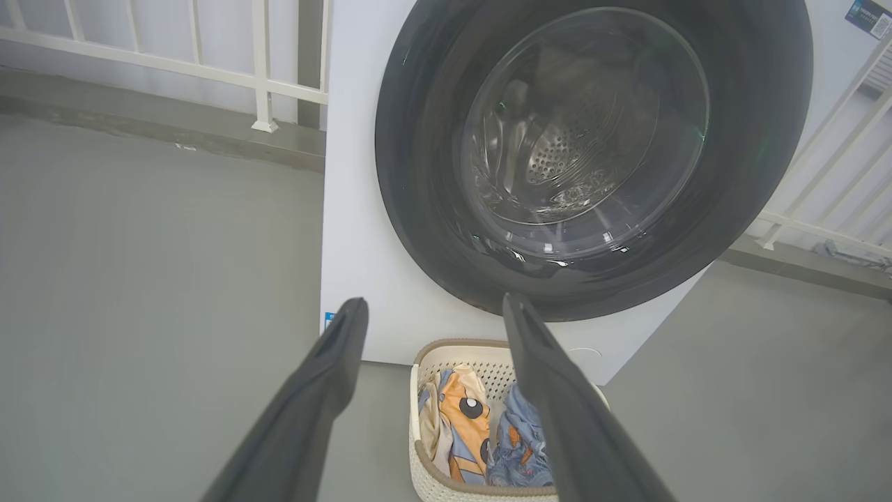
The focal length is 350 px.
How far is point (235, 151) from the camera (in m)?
1.103
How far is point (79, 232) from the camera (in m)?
0.707
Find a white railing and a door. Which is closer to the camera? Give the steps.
White railing: pixel (261, 77), depth ≈ 101.6 cm
Door: pixel (418, 173), depth ≈ 38.0 cm
Compare the depths: 38.0 < 101.6
Closer: door
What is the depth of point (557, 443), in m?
0.066
